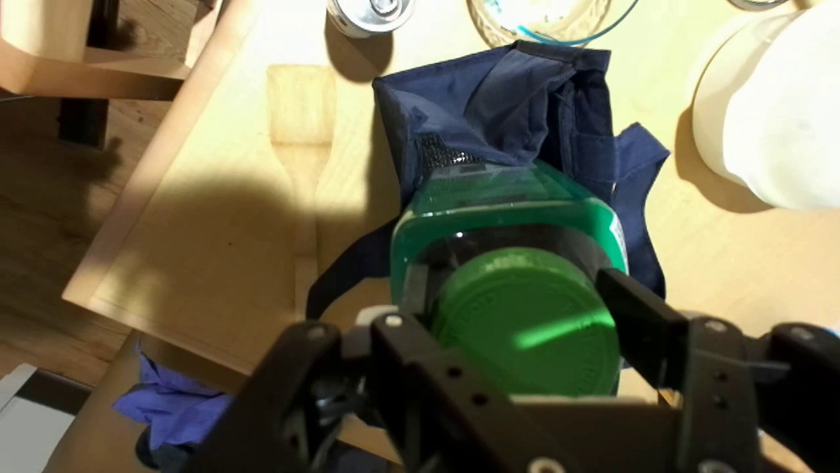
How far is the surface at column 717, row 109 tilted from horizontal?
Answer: 72 deg
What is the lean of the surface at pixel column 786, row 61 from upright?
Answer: 63 deg
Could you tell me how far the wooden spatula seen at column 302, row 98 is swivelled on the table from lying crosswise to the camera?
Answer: 84 deg
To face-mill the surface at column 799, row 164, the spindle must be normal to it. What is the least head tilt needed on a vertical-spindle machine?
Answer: 32 deg
